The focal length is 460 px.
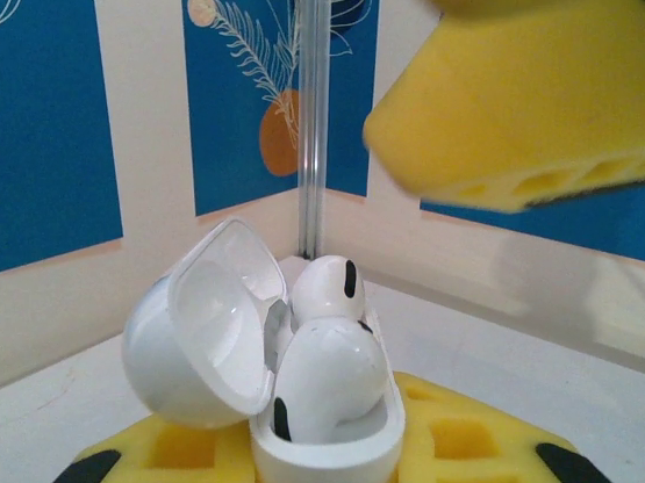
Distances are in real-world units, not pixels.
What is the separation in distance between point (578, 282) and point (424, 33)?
44.6 centimetres

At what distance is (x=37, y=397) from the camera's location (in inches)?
20.22

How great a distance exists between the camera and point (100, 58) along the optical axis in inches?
21.54

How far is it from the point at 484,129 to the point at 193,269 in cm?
4.9

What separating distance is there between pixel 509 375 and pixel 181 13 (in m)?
0.65

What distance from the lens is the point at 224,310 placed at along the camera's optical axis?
0.213 feet

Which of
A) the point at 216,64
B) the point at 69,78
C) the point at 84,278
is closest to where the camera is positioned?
the point at 69,78

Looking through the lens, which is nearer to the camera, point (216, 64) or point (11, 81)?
point (11, 81)

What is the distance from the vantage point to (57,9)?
0.50m

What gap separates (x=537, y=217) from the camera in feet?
2.23

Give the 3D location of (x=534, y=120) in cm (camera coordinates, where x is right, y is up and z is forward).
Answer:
(3.3, 1.9, 7.0)

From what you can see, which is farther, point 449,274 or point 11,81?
point 449,274

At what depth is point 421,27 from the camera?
2.331 feet

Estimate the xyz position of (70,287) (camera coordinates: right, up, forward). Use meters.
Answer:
(-0.327, -0.059, 0.589)

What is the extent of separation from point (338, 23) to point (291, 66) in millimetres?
112

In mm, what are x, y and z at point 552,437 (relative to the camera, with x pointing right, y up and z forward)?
(32, -27, 64)

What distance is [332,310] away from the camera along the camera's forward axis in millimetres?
82

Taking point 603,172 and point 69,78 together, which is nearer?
point 603,172

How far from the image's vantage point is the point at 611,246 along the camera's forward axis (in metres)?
0.63

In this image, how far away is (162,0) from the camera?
0.59m

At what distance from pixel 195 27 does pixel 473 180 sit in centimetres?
67.3

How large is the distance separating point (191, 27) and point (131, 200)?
258mm

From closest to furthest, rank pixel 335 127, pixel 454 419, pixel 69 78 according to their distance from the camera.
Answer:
pixel 454 419, pixel 69 78, pixel 335 127
